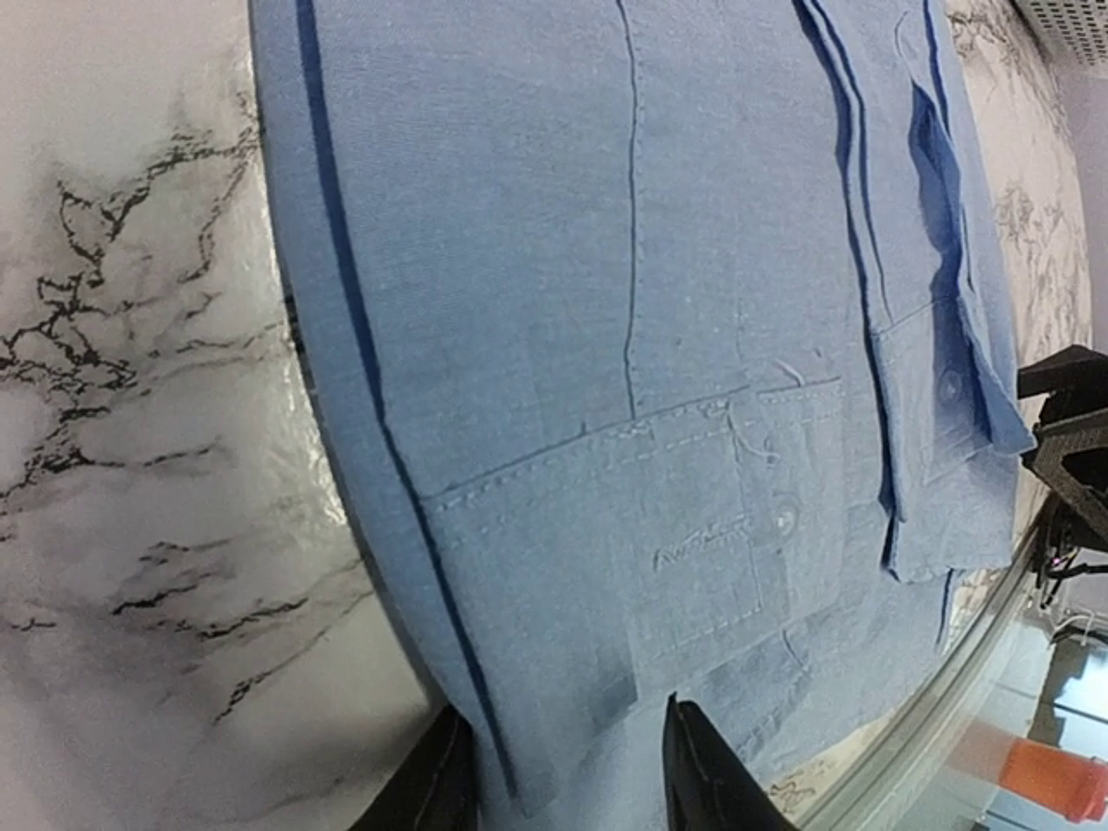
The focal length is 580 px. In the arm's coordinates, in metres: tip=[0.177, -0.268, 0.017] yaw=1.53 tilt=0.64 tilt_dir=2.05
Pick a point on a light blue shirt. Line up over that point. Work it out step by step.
Light blue shirt: pixel (644, 272)
Going straight down, the gripper lands at: (569, 730)
Offset right in the image ≈ 0.019 m
Offset up in the image ≈ 0.079 m
Image right, in the arm's axes = (cos(yaw), sin(yaw)) = (cos(1.53), sin(1.53)) = (0.041, 0.999)
Image up, in the arm's axes = (-sin(yaw), cos(yaw)) = (-0.999, 0.041)
Move = offset right * image right + offset up * image up = 0.019 * (0.041, 0.999) + 0.079 * (-0.999, 0.041) = (-0.078, 0.022) m
Goal = tip + move = (0.177, -0.268) + (-0.078, 0.022) = (0.099, -0.246) m
Distance to move = sqrt((-0.078)^2 + 0.022^2) = 0.081 m
Lined up to begin with (within 0.02 m)? 0.081 >= 0.02, so no
